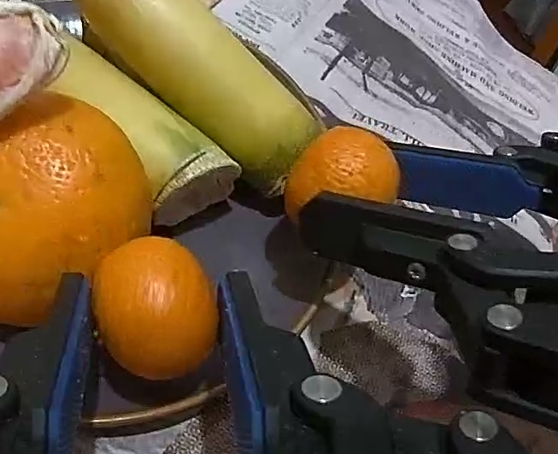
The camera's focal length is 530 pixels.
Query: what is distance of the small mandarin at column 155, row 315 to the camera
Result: approx. 4.2 inches
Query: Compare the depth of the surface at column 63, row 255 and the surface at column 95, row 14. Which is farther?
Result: the surface at column 95, row 14
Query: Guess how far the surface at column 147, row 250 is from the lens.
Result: approx. 4.5 inches
